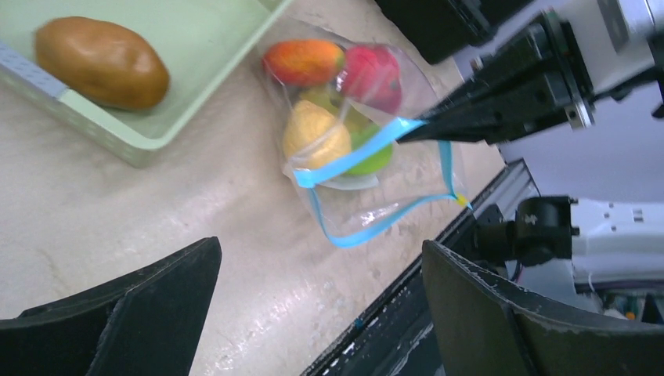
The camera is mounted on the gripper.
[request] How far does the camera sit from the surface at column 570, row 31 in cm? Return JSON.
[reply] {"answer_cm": 20.7}
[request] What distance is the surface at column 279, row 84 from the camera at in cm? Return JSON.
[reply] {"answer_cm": 37.0}
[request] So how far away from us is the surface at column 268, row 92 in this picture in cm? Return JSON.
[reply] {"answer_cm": 39.2}
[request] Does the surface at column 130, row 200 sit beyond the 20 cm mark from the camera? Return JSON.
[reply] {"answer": true}
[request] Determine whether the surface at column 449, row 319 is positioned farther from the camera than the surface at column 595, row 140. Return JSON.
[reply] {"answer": false}
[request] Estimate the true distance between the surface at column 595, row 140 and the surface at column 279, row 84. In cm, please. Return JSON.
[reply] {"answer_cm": 62.3}
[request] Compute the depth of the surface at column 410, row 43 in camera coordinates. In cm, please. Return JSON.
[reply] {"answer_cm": 61.5}
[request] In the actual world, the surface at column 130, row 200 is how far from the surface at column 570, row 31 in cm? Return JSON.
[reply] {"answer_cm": 35.0}
